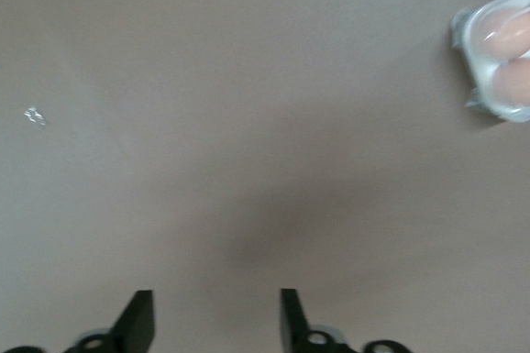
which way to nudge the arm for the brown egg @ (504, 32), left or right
right
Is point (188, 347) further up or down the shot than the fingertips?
down
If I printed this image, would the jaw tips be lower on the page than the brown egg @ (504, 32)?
yes
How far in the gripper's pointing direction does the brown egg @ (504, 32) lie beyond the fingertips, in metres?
0.122
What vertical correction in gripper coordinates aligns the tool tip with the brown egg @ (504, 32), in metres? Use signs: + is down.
-0.160
